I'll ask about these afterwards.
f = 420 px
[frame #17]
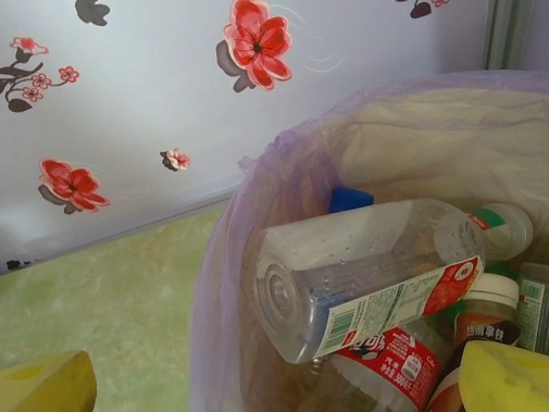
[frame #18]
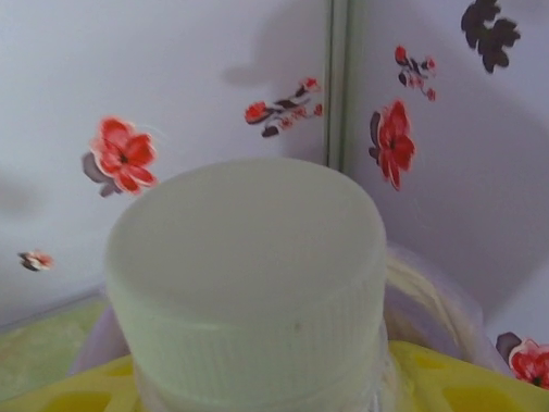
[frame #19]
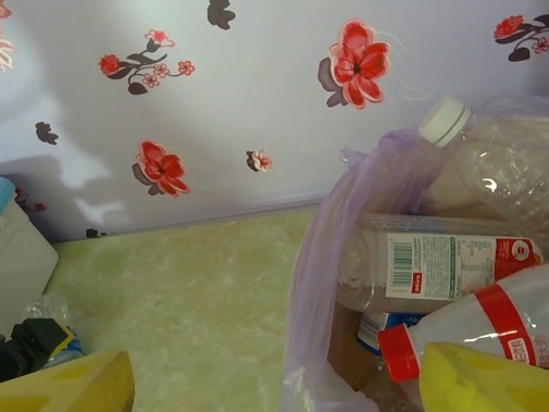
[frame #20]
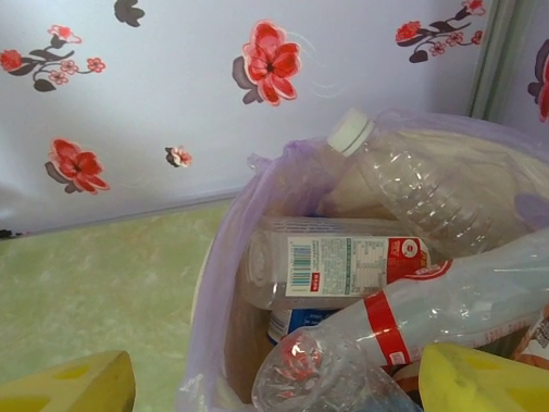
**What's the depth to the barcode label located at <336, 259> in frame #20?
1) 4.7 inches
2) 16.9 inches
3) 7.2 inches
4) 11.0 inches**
4)

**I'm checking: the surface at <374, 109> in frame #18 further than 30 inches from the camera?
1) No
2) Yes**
1)

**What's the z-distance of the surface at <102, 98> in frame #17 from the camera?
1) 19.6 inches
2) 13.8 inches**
1)

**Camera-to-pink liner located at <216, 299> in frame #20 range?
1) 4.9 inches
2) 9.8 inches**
2)

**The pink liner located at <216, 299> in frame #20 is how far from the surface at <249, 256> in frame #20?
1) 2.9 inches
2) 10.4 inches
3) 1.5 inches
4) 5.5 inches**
3)

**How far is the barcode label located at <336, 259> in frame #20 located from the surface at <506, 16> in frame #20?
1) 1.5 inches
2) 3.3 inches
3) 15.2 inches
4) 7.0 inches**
3)

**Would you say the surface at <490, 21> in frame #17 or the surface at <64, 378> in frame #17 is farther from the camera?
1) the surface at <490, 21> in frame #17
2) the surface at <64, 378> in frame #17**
1)

